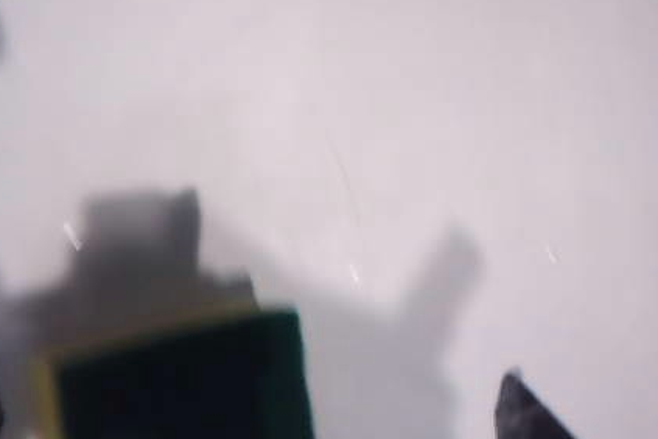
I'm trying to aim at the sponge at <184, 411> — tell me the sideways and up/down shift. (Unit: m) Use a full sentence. The sideways and vertical offset from the gripper's axis to the sponge at <184, 411> is 0.023m to the left and 0.069m down.
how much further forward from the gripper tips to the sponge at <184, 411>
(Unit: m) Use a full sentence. Along the tool axis, the sponge at <184, 411> sits beyond the tool tip by 0.052m.
